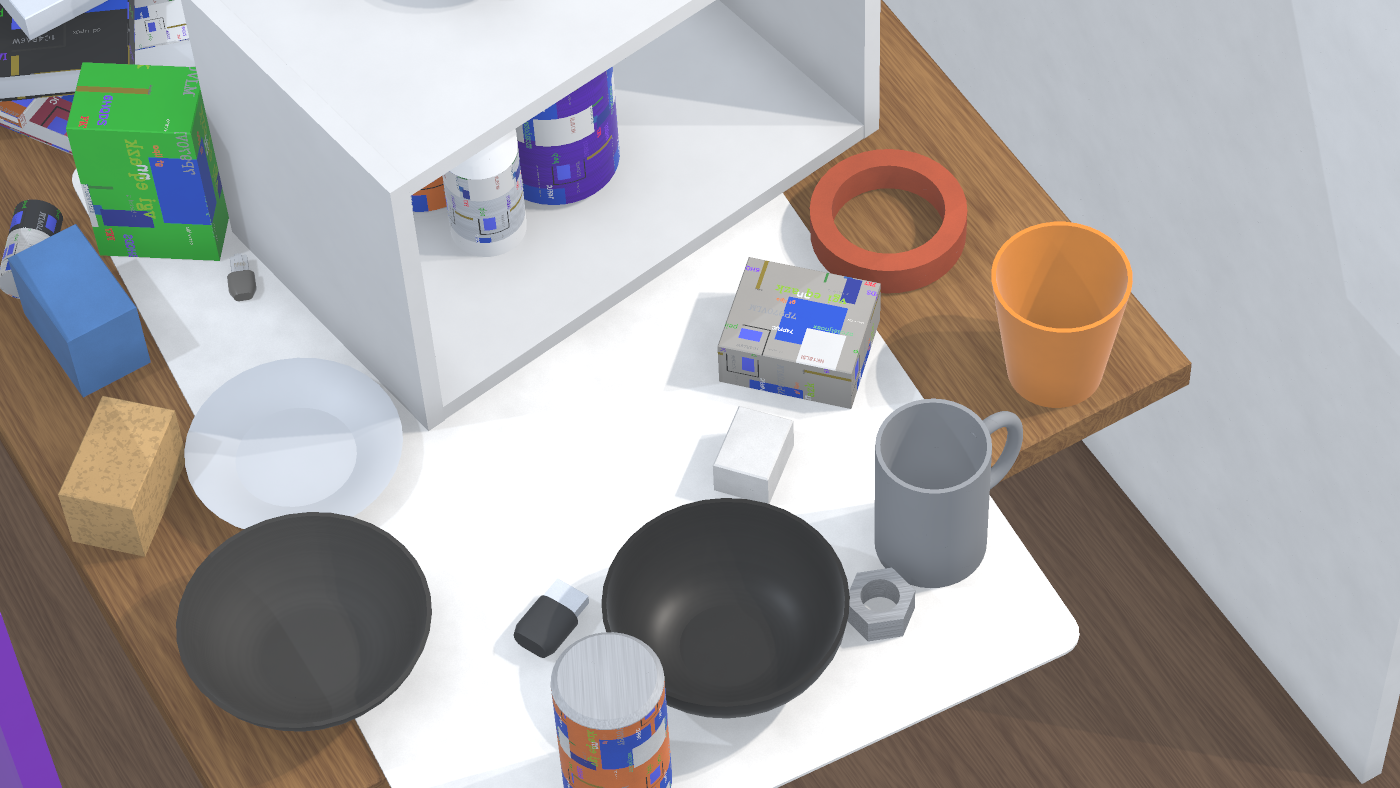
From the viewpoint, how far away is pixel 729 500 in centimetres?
223.4

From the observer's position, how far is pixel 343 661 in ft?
7.33

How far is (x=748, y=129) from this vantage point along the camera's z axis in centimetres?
246.7

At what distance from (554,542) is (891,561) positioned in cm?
21.5

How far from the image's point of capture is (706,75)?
98.32 inches

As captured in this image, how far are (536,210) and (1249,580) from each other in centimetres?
88.5

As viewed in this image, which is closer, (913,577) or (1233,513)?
(913,577)

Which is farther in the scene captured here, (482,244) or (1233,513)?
(1233,513)

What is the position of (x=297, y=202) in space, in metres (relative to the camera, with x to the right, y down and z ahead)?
(-0.257, -0.122, 2.297)

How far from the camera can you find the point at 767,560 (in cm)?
224.9

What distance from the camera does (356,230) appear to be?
223.4 cm

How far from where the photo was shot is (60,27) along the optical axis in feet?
8.03

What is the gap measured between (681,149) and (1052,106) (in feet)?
1.97

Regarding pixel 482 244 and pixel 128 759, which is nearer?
pixel 482 244

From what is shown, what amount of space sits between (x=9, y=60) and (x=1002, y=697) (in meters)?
1.09

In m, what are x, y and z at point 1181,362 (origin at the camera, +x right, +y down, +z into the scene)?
(0.316, -0.021, 2.357)

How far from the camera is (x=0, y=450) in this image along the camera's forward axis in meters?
3.27

